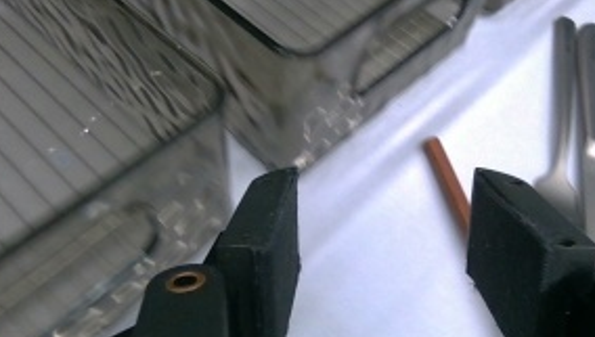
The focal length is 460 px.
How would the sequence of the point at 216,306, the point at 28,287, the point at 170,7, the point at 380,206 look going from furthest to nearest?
the point at 380,206, the point at 170,7, the point at 28,287, the point at 216,306

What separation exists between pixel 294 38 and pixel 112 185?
16.4 cm

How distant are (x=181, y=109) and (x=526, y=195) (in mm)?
121

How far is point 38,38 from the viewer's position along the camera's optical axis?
0.24m

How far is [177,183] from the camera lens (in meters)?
0.14

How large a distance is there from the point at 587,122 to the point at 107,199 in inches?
9.32

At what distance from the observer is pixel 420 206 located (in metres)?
0.21

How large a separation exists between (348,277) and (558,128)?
14.7cm

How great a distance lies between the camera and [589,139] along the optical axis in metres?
0.23

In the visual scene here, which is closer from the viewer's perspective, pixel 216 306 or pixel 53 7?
pixel 216 306

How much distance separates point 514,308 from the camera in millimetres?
77

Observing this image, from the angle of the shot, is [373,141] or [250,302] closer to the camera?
[250,302]

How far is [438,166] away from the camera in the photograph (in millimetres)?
213

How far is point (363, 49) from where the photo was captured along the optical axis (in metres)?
0.16

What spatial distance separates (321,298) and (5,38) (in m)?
0.20

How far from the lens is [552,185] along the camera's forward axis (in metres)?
0.21

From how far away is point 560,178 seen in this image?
0.22 meters

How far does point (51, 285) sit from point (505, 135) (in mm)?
211

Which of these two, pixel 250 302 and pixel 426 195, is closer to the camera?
pixel 250 302

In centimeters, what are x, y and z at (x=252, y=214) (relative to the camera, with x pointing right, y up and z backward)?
(-0.8, -0.8, -8.4)

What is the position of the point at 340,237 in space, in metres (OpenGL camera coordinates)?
(0.019, -0.030, -0.196)

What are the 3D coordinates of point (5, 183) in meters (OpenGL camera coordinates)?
(-0.118, -0.006, -0.197)

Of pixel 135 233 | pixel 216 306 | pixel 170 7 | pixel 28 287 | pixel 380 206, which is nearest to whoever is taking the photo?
pixel 216 306
